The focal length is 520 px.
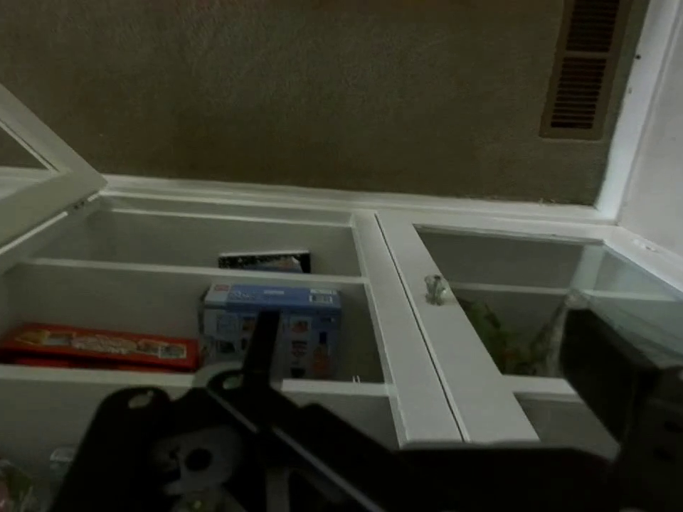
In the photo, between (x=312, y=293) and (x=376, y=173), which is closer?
(x=312, y=293)

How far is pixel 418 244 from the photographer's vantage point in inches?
33.28

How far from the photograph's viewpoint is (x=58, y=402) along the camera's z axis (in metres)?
0.498

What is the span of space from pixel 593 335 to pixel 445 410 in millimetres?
310

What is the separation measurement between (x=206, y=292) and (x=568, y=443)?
49.7cm

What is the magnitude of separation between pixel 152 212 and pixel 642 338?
0.822 meters

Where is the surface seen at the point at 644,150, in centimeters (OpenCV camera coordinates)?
(57.4, -20.1, 101.1)

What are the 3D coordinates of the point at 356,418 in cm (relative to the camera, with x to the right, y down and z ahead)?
(1.5, 16.1, 51.5)

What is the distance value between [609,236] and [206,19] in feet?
2.881

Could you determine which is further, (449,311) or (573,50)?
(573,50)

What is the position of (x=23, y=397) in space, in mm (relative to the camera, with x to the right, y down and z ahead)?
(-307, 137, 494)

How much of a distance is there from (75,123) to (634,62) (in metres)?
1.118

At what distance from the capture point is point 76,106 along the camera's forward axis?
1.049 m

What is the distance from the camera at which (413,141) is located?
1.070 meters

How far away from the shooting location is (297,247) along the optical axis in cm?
101.8

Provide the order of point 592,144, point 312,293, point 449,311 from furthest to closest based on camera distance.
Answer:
1. point 592,144
2. point 312,293
3. point 449,311

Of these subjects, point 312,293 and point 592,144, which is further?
point 592,144

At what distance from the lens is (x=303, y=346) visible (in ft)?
2.394

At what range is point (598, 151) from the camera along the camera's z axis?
109.7cm

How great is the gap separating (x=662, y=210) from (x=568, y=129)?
9.48 inches

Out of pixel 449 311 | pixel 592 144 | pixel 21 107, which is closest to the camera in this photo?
pixel 449 311

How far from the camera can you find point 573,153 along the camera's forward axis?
1097 millimetres

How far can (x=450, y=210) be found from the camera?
3.540 feet
